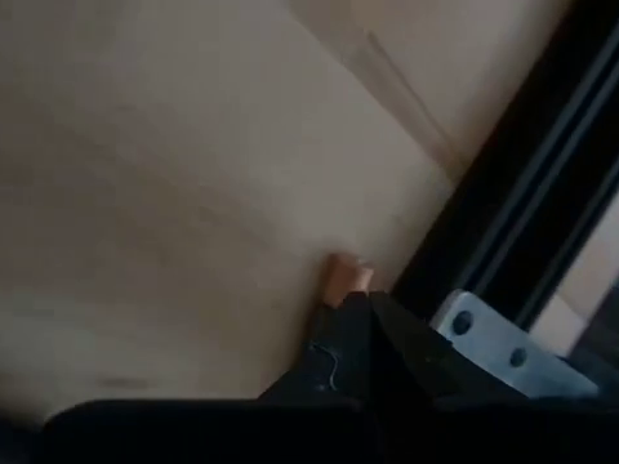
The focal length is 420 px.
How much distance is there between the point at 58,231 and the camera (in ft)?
0.30

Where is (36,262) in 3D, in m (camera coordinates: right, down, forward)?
(-0.059, 0.007, 0.093)

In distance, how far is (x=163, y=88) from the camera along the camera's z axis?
0.09 metres

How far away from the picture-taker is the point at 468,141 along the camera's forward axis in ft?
0.48

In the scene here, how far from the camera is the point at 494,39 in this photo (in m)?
0.14

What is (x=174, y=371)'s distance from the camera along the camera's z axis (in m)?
0.12

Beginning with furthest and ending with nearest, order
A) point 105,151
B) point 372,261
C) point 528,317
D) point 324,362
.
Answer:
point 528,317
point 372,261
point 105,151
point 324,362

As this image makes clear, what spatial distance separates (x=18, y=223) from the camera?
89mm

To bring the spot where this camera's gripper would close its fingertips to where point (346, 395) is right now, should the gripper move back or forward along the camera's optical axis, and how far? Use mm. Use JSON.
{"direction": "back", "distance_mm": 52}

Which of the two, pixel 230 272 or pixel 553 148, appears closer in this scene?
pixel 230 272

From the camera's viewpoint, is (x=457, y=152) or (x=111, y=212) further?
(x=457, y=152)

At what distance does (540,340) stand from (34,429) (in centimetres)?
20.1

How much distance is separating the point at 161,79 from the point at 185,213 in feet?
0.10

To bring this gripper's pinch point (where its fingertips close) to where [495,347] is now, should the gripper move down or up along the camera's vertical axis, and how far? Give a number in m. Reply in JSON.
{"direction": "down", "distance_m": 0.025}

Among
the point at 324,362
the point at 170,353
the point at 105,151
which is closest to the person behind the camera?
the point at 324,362

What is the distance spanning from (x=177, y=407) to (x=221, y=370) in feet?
0.32

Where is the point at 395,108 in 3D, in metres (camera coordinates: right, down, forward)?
(0.026, -0.037, 0.126)

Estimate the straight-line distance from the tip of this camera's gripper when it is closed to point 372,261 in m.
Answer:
0.04

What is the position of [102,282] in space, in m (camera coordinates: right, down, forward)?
(-0.049, 0.012, 0.101)

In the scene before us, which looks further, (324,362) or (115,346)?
(115,346)

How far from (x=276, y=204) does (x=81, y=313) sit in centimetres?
5.5

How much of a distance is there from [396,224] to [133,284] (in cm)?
8.3

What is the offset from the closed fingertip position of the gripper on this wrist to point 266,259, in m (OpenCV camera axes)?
(-0.027, -0.011, 0.012)

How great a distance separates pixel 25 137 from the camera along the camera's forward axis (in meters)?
0.09

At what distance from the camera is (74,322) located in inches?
3.97

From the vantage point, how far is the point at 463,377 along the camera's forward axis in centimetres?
6.1
